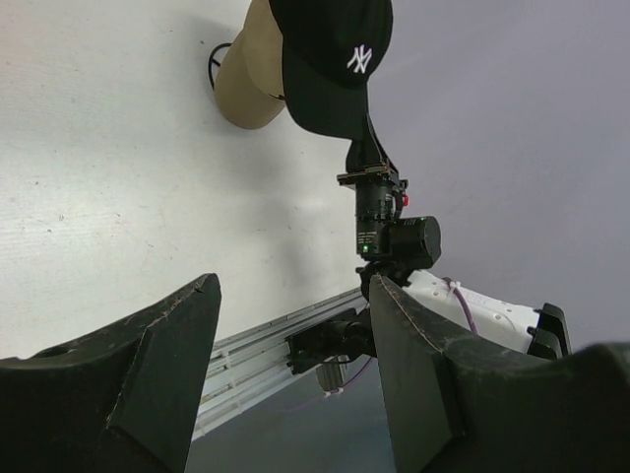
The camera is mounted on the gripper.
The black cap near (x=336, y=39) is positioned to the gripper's right.
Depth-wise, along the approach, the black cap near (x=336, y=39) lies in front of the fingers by 41.3 centimeters.
